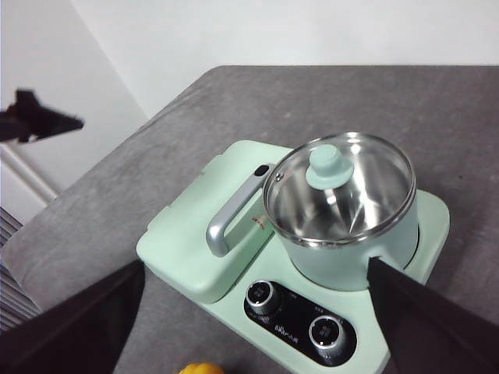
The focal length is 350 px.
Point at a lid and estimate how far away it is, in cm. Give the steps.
Position in the image: (340, 190)
Edge pixels: (265, 207), (413, 172)
Apparent span = √((413 − 265)² + (207 − 172)²) = 152 px
True span ≈ 15.2 cm
Depth = focal length × true span / apparent span = 350 × 15.2 / 152 = 35.0 cm
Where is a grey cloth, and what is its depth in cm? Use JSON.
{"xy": [437, 112], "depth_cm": 60.4}
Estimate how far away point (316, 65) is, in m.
0.878
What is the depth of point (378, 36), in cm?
73.8
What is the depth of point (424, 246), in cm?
38.1
